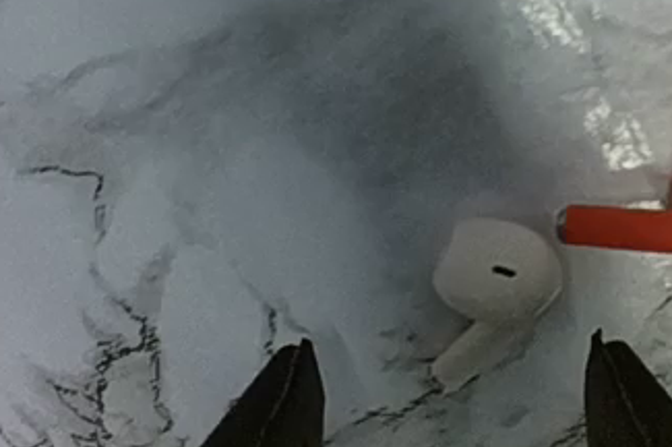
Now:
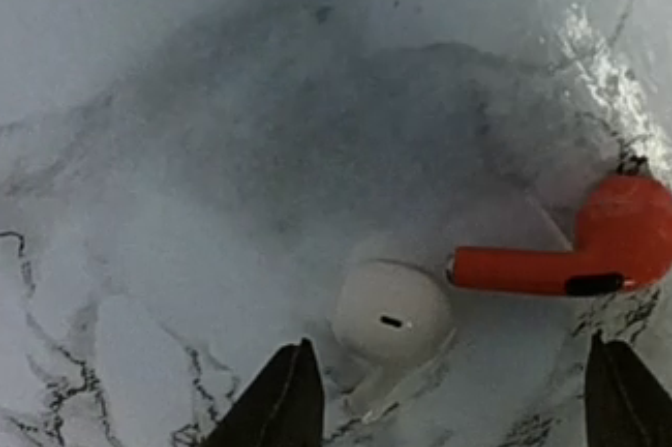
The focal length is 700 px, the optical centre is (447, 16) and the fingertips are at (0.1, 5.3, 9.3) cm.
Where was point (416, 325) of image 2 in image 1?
[527, 278]
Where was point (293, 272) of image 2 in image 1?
[395, 226]
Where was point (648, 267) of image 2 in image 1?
out of view
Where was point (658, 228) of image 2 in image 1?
out of view
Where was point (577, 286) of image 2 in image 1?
out of view
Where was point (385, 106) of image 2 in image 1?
[508, 62]
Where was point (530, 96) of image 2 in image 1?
[644, 63]
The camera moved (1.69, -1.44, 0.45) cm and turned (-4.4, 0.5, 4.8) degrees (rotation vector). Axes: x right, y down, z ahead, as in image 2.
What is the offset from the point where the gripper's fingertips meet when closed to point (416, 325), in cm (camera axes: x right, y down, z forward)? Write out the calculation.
Same point in image 1: (527, 278)
Lens distortion: noticeable, but triangulation still works here
Corrected for the turn = (527, 278) rotated by (4.4, -0.5, -4.8) degrees = (538, 211)
Disparity in x = 538 − 416 = 122 px
Pixels from centre = 538 − 447 = 91 px
Depth = (focal length × move right − pixels from centre × move ahead) / disparity = (700 × 1.69 − 91 × 0.45) / 122 = (1183 − 40.95) / 122 = 1142.05 / 122 = 9.4 cm
Right of the camera ≈ -0.4 cm
Down from the camera ≈ 4.4 cm
From the fingertips = (right, down, depth) − fingertips = (-0.4, 4.4, 9.4) − (0.1, 5.3, 9.3) = (-0.5, -0.9, 0.1) cm
Would the fingertips close on that exact spot? yes
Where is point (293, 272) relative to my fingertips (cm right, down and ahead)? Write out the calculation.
Same point in image 1: (395, 226)
Lens distortion: too large to triangulate
Estimated depth ≈ 10.1 cm
Right of the camera ≈ -2.4 cm
Down from the camera ≈ 3.9 cm
From the fingertips = (right, down, depth) − fingertips = (-2.4, 3.9, 10.1) − (0.1, 5.3, 9.3) = (-2.5, -1.4, 0.8) cm
Would the fingertips close on that exact spot? maybe
